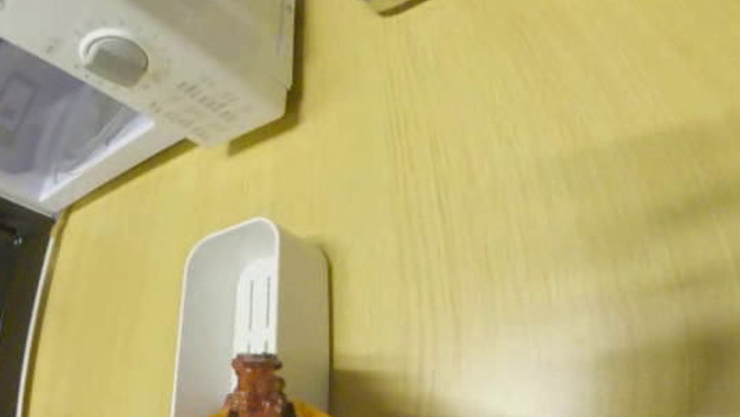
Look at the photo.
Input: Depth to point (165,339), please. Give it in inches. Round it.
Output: 11 inches.
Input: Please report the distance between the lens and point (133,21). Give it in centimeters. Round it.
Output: I'd say 19 centimeters.
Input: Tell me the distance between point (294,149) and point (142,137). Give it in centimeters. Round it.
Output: It comes to 15 centimeters.
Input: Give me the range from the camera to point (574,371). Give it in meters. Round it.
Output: The depth is 0.15 meters.
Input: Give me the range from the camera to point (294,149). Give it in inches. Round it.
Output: Point (294,149) sits about 11 inches away.
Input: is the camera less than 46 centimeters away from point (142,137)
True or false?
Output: true
